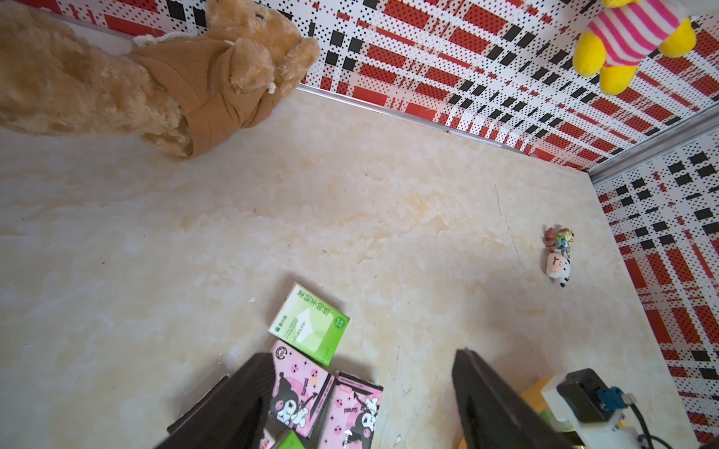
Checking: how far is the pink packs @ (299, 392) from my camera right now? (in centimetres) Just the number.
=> 24.6
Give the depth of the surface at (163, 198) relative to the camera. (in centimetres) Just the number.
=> 28.7
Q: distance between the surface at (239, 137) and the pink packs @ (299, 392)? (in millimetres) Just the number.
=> 305
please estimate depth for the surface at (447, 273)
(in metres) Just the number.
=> 0.396
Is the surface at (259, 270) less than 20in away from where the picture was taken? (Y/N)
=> Y
